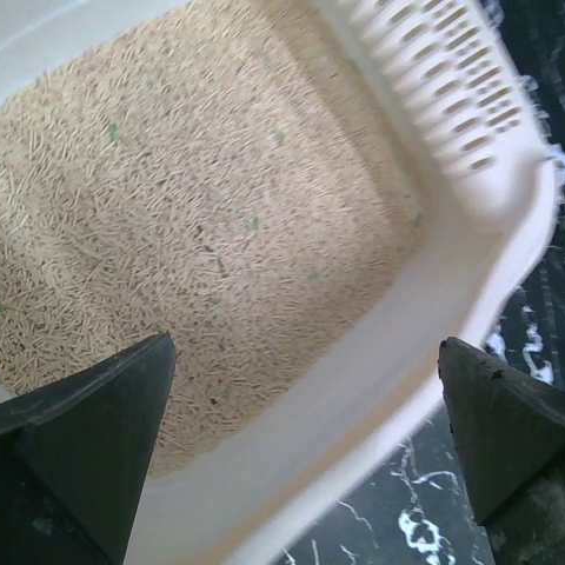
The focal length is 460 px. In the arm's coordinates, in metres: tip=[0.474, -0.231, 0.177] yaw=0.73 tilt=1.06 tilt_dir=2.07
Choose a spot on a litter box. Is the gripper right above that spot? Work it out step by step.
Litter box: pixel (439, 71)
Where the gripper would land: (217, 349)
Offset right in the image ≈ 0.106 m
Offset up in the image ≈ 0.160 m
Image right, in the arm's axes = (cos(yaw), sin(yaw)) = (cos(0.73), sin(0.73)) = (0.745, 0.667)
Image up, in the arm's axes = (-sin(yaw), cos(yaw)) = (-0.667, 0.745)
Move = offset right · image right + offset up · image up = 0.106 · (0.745, 0.667) + 0.160 · (-0.667, 0.745) = (-0.028, 0.190) m
Goal = tip + move = (0.474, -0.231) + (-0.028, 0.190) = (0.446, -0.041) m
Length of the move = √((-0.028)² + 0.190²) = 0.192 m
Lined up (within 0.02 m)? 0.192 ≥ 0.02, so no
